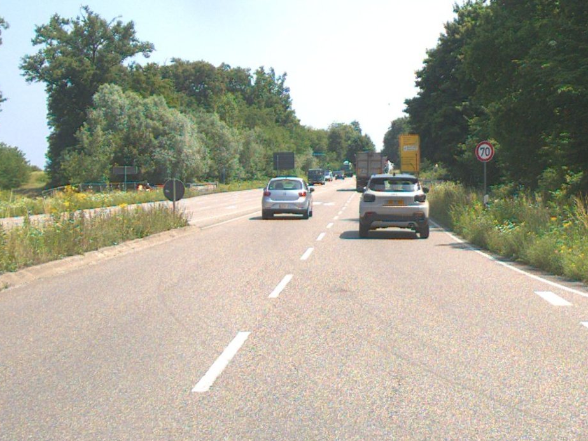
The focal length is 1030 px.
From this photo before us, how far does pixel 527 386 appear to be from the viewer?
25.2ft

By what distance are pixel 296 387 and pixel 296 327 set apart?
2.97 m

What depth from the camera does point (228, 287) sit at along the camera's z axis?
14533mm

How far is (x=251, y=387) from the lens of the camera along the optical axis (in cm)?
778

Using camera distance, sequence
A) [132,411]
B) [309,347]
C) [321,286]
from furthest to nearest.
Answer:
[321,286] > [309,347] > [132,411]

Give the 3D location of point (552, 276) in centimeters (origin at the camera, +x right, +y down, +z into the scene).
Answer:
(414, 86, 1620)

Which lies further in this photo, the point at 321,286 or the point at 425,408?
the point at 321,286

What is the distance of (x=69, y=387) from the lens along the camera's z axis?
25.4ft

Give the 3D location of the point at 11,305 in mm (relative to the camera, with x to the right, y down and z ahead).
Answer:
(-3311, 938, 12564)

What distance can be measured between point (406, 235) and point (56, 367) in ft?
63.4

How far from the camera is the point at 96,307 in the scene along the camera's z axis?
1237cm

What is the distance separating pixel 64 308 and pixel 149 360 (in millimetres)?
3726

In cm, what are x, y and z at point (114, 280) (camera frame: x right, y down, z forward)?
(-259, 83, 1532)

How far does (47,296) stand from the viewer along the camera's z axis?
13446 mm

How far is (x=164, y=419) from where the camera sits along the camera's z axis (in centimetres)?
686

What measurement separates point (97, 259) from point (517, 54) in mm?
21794

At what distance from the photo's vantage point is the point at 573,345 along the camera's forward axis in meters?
9.51

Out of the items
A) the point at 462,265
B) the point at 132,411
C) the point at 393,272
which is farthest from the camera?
the point at 462,265

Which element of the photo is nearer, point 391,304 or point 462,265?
point 391,304

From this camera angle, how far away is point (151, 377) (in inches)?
321

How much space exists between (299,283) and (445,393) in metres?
7.68

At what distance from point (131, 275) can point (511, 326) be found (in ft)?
23.6

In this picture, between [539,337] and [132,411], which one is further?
[539,337]
